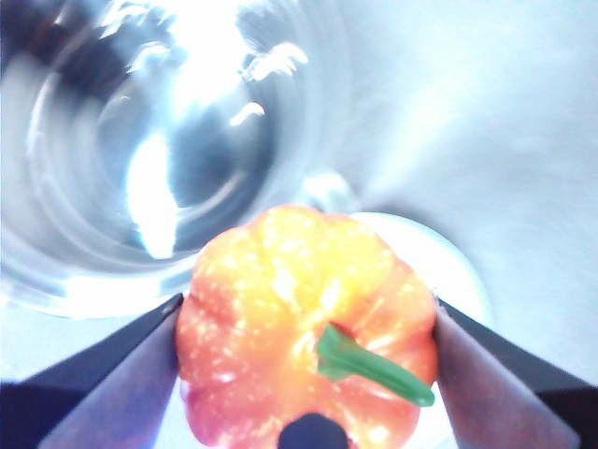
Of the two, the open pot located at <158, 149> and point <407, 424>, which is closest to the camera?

point <407, 424>

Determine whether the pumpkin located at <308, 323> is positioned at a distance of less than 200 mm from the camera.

yes

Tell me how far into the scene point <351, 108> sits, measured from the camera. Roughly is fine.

37 cm

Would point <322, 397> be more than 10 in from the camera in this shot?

no

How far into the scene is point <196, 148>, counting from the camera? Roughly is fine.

34 cm

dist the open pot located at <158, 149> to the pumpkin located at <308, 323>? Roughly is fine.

28 cm

